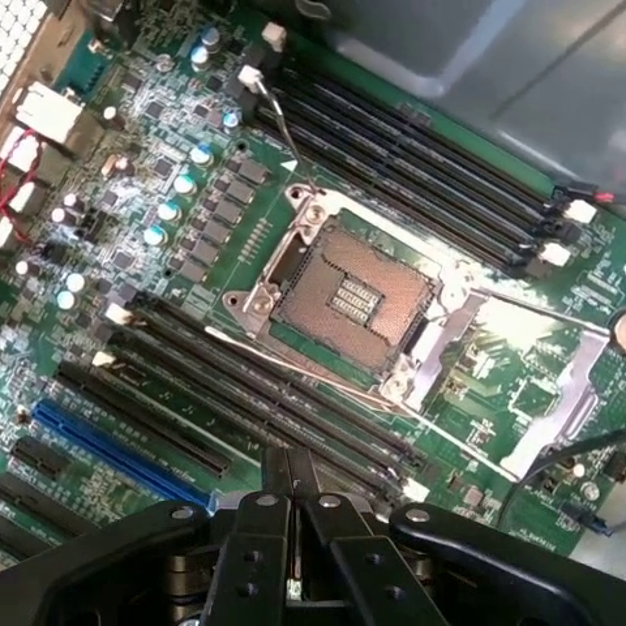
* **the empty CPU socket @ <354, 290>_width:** 0.058m
